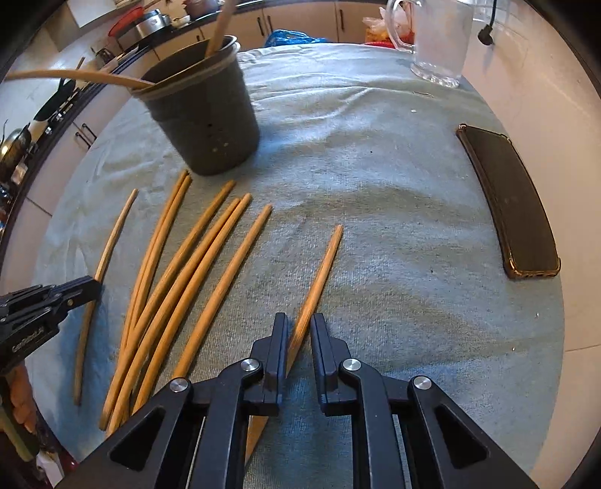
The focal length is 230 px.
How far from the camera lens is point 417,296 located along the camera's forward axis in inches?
4.94

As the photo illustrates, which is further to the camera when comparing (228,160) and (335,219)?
(228,160)

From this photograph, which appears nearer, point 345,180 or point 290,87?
point 345,180

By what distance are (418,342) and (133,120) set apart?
488mm

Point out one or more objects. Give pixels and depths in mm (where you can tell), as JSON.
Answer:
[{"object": "cup", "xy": [206, 120], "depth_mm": 129}, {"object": "dark phone", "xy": [506, 199]}, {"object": "clear glass jug", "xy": [435, 41]}]

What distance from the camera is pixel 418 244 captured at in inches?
5.37

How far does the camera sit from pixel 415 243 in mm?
137

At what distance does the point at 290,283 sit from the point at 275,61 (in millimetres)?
351

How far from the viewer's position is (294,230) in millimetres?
151

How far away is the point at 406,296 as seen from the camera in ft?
0.415

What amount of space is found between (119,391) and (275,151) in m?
0.232

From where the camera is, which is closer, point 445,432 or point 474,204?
point 445,432

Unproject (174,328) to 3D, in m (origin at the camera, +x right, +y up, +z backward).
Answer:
(-0.082, -0.046, -0.134)

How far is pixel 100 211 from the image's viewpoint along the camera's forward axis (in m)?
0.198

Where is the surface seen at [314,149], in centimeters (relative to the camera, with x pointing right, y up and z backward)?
(1.5, 9.1, -17.5)

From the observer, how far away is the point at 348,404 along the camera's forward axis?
0.067m

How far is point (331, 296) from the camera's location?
133mm

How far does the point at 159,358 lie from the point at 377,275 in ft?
0.504
